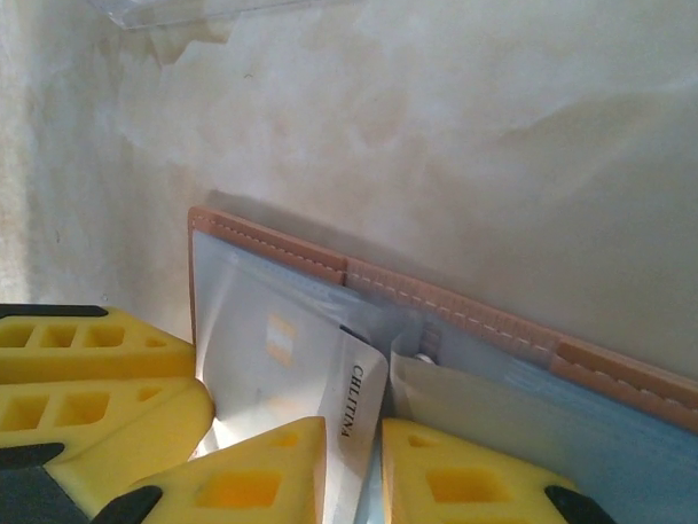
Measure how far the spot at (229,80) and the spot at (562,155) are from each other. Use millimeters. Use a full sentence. The distance of the spot at (229,80) from the spot at (562,155) is about 86 millimeters.
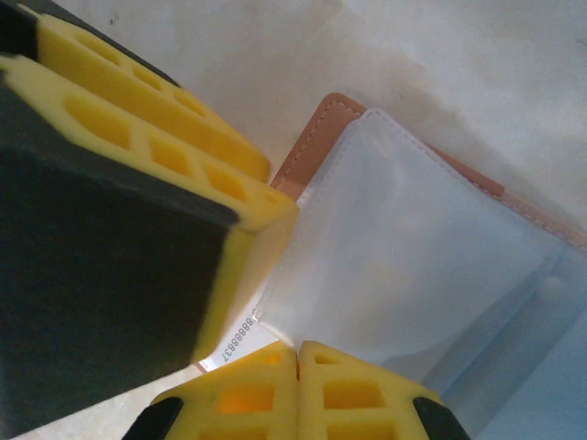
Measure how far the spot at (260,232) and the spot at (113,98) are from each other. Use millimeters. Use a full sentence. The distance of the spot at (260,232) from the spot at (113,98) is about 49 millimeters.
